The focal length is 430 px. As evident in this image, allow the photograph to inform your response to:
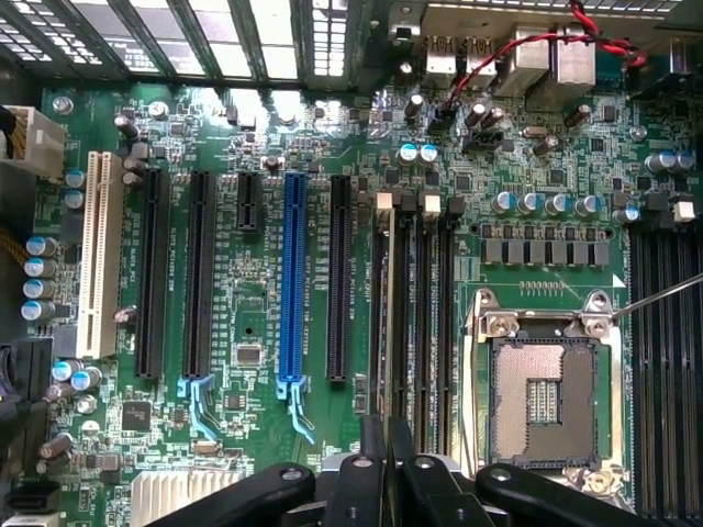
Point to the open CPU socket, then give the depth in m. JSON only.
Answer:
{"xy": [545, 401], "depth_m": 0.200}

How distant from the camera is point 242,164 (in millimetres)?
199

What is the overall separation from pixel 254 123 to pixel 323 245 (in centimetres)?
6.5

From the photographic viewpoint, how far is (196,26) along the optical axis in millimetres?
158

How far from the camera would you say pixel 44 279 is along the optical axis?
0.610 feet

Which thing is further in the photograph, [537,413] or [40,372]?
[537,413]

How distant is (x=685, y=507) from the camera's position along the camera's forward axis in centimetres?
19.9

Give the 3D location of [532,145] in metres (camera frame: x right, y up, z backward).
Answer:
(0.088, 0.060, -0.208)

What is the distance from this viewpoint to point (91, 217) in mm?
178

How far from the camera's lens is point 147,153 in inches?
7.66

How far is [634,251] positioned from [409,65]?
139mm

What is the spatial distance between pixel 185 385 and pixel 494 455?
14.0 cm

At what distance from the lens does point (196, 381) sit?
179mm

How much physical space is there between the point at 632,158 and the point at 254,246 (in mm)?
189

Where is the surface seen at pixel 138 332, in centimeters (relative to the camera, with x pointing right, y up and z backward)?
(-9.0, -2.7, -18.3)

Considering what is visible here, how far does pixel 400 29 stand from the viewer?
0.594 feet

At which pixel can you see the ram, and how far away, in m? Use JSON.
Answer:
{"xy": [390, 331], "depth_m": 0.195}

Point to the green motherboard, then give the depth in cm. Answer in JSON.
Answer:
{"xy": [253, 284], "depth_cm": 19.6}
